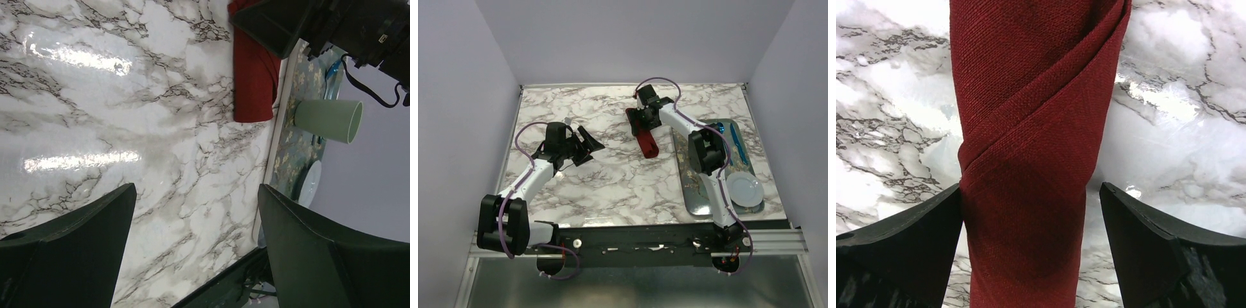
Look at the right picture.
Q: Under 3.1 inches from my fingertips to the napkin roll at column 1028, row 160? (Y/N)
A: Y
